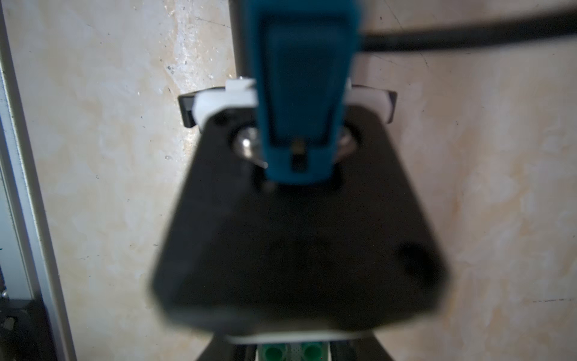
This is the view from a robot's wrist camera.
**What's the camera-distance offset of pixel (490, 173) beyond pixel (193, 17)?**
1.0 inches.

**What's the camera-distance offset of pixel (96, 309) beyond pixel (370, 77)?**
1.8 inches.

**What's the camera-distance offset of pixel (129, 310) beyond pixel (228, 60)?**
1.9 inches.

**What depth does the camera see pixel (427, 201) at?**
6.7 inches.

